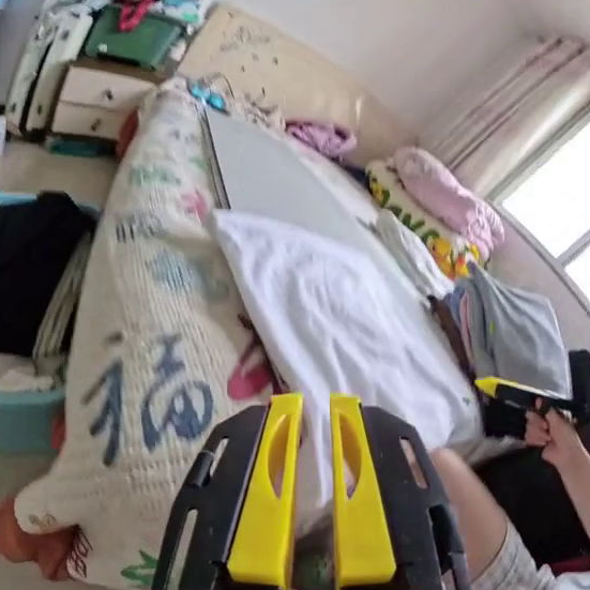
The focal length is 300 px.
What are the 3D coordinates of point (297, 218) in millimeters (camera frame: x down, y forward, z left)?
(-172, 686, -4)

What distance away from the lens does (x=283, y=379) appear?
28.0 centimetres

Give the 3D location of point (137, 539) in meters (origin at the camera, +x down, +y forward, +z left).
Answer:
(0.179, 0.164, 0.133)

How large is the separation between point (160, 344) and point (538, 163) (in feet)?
10.134

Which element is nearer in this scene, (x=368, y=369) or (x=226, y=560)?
(x=226, y=560)

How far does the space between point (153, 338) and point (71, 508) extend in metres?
0.158

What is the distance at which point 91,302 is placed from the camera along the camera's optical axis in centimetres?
29.2

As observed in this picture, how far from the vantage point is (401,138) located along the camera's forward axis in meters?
2.740

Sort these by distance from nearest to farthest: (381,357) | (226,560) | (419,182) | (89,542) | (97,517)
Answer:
1. (226,560)
2. (97,517)
3. (89,542)
4. (381,357)
5. (419,182)

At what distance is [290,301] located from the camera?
369 mm

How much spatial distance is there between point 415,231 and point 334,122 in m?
1.312

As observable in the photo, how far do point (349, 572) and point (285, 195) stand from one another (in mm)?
813

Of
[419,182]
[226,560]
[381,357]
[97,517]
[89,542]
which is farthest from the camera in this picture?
[419,182]

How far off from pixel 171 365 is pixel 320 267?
30.7cm

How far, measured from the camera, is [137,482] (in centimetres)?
16.8

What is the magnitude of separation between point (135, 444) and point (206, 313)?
5.90 inches

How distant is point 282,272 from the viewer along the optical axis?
16.00 inches

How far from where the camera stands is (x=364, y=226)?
1125 millimetres

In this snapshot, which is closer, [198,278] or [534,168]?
[198,278]

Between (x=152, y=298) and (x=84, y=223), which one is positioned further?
(x=84, y=223)

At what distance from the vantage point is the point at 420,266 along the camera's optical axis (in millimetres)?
1023

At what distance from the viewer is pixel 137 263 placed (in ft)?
1.082

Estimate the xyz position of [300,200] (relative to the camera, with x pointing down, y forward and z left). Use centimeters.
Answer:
(-26.1, 83.3, -1.2)
